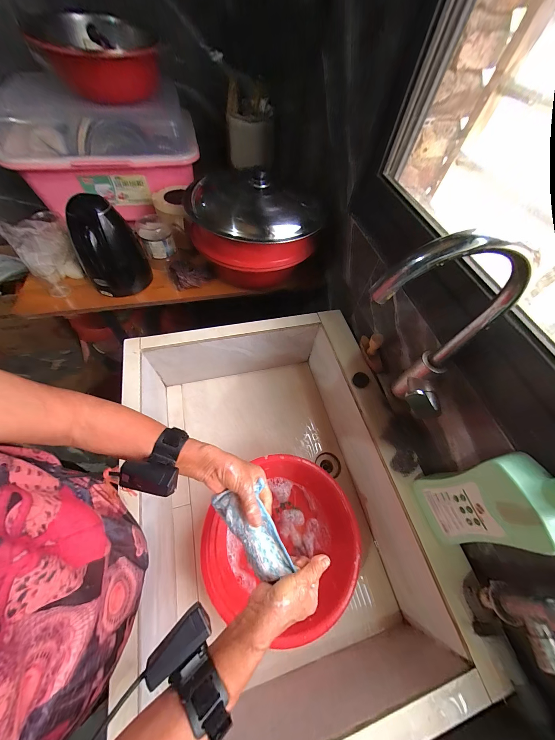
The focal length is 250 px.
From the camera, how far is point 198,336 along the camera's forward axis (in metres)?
0.61

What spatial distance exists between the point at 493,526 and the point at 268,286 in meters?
0.70

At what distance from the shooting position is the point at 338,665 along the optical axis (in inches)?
18.10

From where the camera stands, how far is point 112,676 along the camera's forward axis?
12.74 inches

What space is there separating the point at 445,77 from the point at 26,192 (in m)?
1.31

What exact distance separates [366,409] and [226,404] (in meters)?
0.38

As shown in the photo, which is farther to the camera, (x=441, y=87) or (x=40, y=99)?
(x=40, y=99)

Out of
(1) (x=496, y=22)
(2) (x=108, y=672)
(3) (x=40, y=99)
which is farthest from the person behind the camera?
(3) (x=40, y=99)

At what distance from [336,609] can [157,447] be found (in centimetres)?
43.4

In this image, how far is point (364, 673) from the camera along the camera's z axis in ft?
1.39

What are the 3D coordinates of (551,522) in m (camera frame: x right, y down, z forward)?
(0.306, 0.170, 0.283)

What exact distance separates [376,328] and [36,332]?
140.1 cm

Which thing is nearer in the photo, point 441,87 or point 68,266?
point 441,87

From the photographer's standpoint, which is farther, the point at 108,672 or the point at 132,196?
the point at 132,196

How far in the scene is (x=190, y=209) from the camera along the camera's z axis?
57.3 cm

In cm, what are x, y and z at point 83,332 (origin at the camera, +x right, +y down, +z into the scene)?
(-82.7, -16.0, 108.2)

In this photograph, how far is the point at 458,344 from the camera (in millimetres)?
375

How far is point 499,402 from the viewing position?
38.5 centimetres

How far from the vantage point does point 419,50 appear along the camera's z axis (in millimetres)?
393

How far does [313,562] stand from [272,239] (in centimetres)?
60.1

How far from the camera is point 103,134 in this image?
63.0cm

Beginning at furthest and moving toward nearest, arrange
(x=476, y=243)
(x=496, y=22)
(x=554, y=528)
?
(x=496, y=22)
(x=554, y=528)
(x=476, y=243)

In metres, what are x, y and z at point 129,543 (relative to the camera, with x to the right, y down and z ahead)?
(-0.201, 0.236, 0.343)
